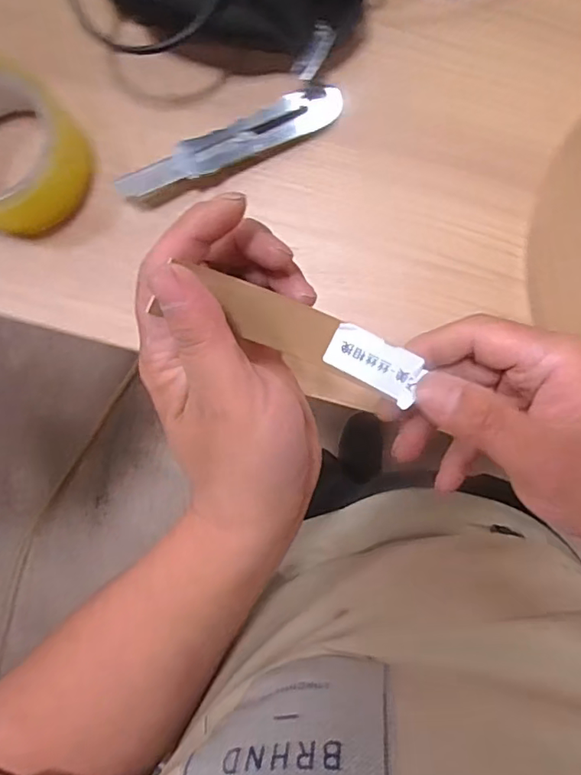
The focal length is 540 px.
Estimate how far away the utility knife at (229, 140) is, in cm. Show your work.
Edges: (121, 196), (342, 94)
Real size across the view ≈ 16.8 cm
Size in the image = √((342 - 121)² + (196 - 94)²) = 243 px
Distance from the camera = focal length · real size / size in the image = 540 · 16.8 / 243 = 37.3 cm
